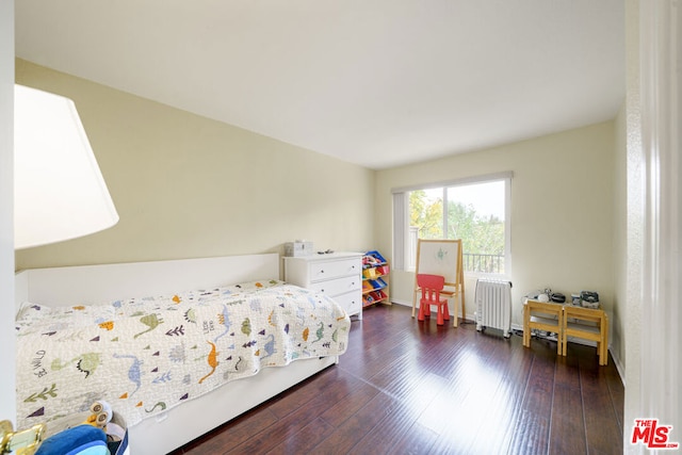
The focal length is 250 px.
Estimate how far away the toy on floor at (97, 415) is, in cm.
104.7
